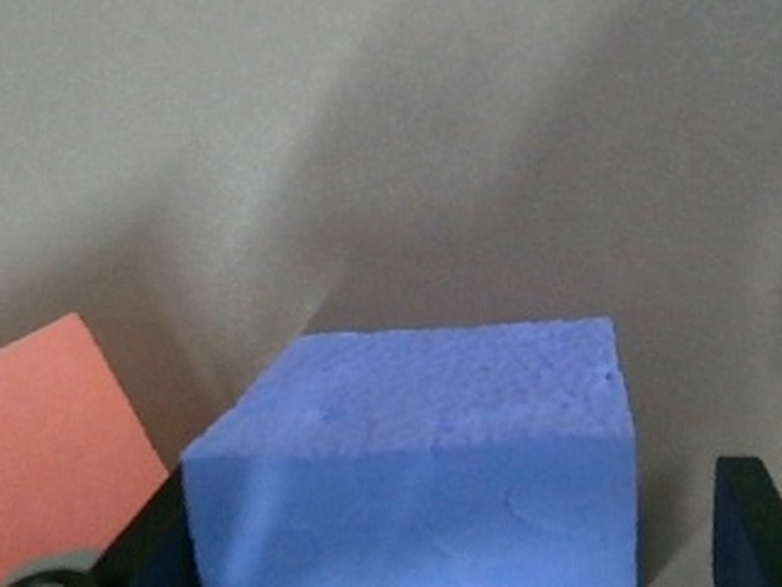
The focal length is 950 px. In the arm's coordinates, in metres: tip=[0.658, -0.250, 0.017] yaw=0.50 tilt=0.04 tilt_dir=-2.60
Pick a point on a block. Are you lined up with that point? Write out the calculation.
Block: pixel (411, 507)
Going straight down, the gripper lands at: (476, 515)
Gap right in the image ≈ -0.004 m
Gap up in the image ≈ 0.020 m
Image right, in the arm's axes = (cos(yaw), sin(yaw)) = (cos(0.50), sin(0.50)) = (0.878, 0.479)
Image up, in the arm's axes = (-sin(yaw), cos(yaw)) = (-0.479, 0.878)
Move = gap right * image right + gap up * image up = -0.004 * (0.878, 0.479) + 0.020 * (-0.479, 0.878) = (-0.013, 0.016) m
New position = tip + move = (0.658, -0.250) + (-0.013, 0.016) = (0.645, -0.234) m
Length of the move = sqrt((-0.013)^2 + 0.016^2) = 0.021 m
Lined up (within 0.02 m)? 0.021 >= 0.02, so no
